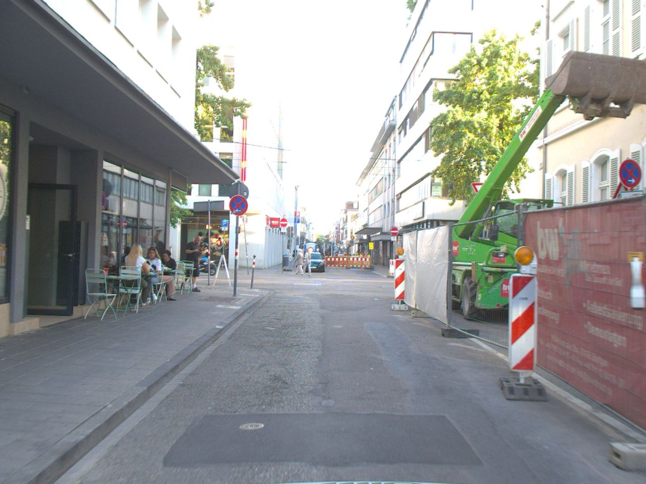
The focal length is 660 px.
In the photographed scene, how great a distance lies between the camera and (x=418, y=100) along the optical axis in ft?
164

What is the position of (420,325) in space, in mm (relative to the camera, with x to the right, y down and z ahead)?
(2015, 1645, 13643)

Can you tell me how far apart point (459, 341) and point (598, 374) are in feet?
16.3

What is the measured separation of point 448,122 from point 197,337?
28.9 metres

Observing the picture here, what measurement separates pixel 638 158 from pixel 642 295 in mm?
10372

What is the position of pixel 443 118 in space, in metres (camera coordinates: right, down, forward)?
(6.89, -6.76, 37.56)

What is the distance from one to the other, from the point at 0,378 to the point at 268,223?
43.8 meters

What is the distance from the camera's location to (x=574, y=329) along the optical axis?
22.4 feet

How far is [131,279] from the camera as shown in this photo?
14.0 m

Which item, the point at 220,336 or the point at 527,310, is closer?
the point at 527,310

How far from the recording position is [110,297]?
14.7 metres

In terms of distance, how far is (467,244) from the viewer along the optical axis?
704 inches

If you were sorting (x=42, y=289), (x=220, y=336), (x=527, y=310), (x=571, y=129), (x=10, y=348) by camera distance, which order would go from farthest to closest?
(x=571, y=129) > (x=42, y=289) > (x=220, y=336) > (x=10, y=348) > (x=527, y=310)

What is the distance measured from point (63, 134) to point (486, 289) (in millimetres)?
9167

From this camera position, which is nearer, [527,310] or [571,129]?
[527,310]

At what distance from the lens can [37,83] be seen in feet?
30.7

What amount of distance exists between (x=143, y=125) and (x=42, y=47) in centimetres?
458

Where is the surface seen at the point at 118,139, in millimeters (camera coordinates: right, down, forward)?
(-4310, -2062, 14005)

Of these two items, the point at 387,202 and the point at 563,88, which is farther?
the point at 387,202

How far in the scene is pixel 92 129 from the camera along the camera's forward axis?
1274cm

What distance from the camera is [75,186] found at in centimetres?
1311

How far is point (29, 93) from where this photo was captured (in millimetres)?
9984

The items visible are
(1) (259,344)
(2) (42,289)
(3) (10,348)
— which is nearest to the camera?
(3) (10,348)
